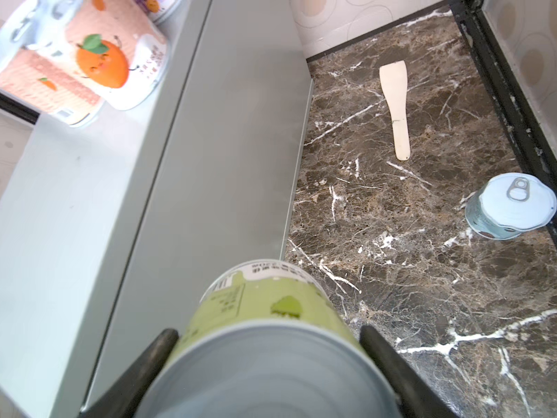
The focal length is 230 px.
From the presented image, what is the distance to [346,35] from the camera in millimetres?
585

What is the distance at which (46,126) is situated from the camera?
0.26 meters

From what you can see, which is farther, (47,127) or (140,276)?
(47,127)

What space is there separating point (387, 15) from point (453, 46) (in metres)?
0.17

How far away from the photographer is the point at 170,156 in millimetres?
203

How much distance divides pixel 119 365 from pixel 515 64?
74.4 centimetres

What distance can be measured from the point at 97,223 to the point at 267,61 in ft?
1.04

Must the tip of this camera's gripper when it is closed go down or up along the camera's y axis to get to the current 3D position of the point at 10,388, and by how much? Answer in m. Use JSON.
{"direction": "down", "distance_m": 0.067}

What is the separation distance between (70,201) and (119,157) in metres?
0.06

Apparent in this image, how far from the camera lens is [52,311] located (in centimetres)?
16.2

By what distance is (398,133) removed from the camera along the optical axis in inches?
18.09

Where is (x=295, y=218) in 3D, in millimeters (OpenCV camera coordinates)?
(36, 19, 494)

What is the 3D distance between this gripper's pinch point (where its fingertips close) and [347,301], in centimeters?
36.0

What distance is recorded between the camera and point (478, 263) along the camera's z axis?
1.205 feet

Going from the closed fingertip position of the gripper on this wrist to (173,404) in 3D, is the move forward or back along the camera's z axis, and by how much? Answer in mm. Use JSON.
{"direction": "back", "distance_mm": 34}

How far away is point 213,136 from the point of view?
0.835 ft

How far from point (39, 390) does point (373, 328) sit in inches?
8.19

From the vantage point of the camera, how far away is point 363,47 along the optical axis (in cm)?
54.9

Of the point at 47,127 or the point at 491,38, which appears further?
the point at 491,38

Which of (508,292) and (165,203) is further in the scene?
(508,292)

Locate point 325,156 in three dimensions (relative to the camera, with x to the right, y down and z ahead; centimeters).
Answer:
(10.0, -10.5, 50.8)

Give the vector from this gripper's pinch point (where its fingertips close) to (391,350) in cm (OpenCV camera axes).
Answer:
(4.3, -0.5, -1.4)

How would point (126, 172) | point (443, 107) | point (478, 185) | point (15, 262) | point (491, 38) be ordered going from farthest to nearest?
point (491, 38)
point (443, 107)
point (478, 185)
point (15, 262)
point (126, 172)

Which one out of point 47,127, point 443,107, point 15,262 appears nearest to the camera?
point 15,262

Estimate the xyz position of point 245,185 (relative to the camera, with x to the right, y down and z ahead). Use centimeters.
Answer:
(-4.7, -3.1, 32.8)

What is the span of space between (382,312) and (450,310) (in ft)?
0.31

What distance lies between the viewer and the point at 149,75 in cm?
18.4
